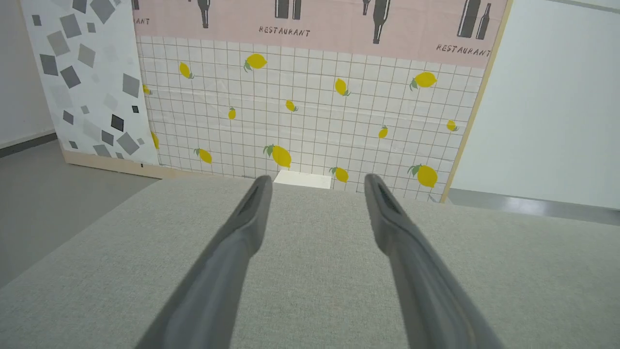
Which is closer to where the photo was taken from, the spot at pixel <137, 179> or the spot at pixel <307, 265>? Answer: The spot at pixel <307, 265>
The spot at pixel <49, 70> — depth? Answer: 98.5 cm
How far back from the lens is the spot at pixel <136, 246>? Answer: 30.2 cm
